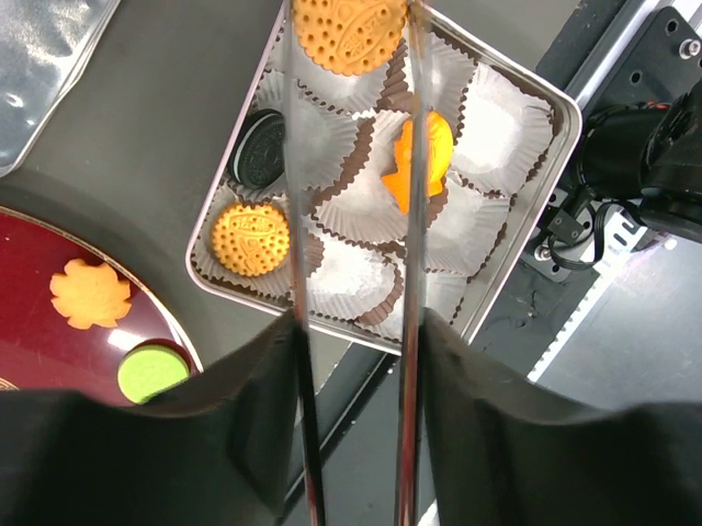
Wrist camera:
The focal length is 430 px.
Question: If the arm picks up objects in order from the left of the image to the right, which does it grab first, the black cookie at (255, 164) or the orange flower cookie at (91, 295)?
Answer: the orange flower cookie

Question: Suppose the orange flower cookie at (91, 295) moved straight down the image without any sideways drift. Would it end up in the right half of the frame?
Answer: no

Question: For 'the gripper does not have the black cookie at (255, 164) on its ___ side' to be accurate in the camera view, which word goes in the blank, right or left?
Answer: right

